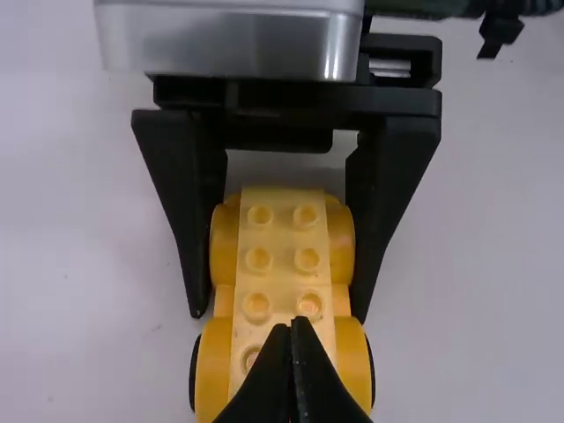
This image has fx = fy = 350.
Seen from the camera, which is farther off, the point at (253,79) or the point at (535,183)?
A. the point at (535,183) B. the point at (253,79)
A
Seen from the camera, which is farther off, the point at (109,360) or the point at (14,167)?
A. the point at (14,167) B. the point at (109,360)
A
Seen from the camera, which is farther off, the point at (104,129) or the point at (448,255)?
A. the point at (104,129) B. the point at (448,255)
A
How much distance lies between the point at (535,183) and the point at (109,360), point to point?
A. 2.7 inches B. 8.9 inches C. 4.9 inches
B
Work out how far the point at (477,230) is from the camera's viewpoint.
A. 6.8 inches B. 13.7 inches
A
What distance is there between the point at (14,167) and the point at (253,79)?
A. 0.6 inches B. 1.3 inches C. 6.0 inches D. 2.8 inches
C
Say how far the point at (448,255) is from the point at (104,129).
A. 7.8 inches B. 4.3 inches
A
